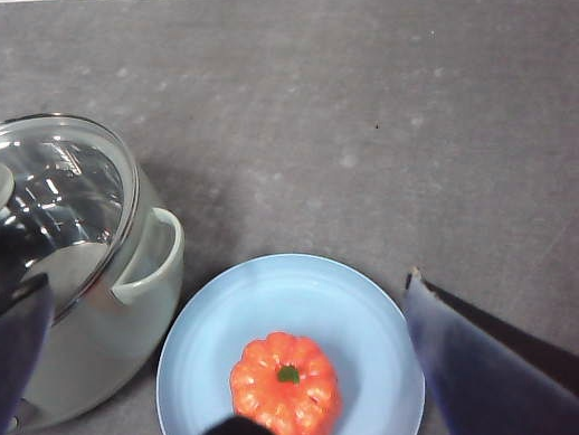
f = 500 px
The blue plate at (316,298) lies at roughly 429 mm from the camera.
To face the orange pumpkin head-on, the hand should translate 37 mm to the right and 171 mm down.
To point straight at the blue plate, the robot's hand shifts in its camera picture down.
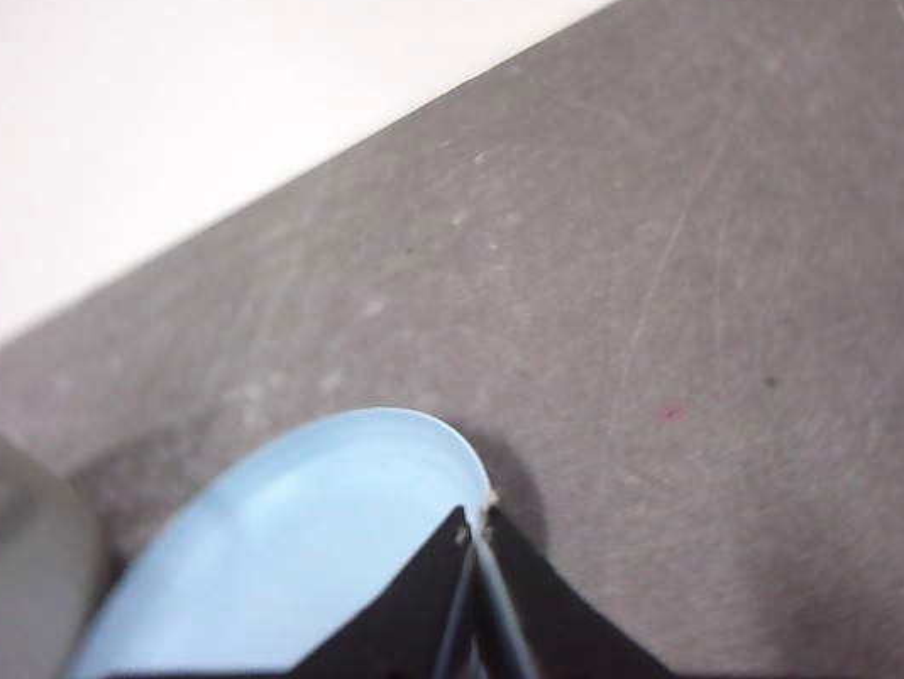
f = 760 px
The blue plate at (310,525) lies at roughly 344 mm from the camera.
